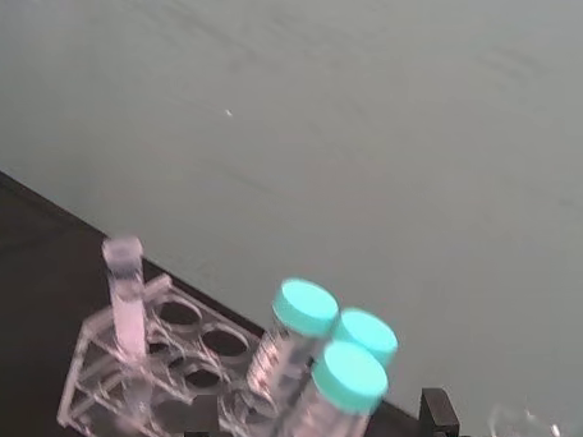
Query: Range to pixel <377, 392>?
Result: 23 centimeters.
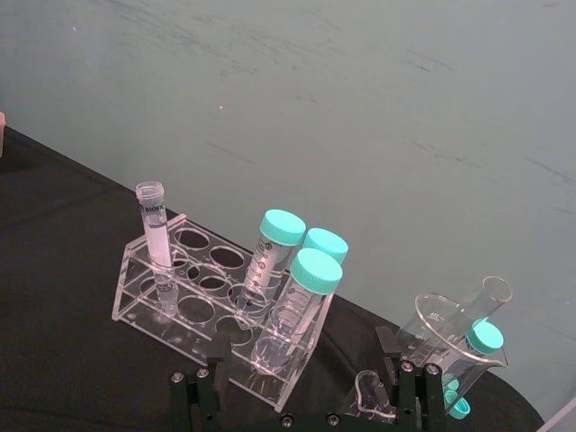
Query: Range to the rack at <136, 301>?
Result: 31 centimeters.
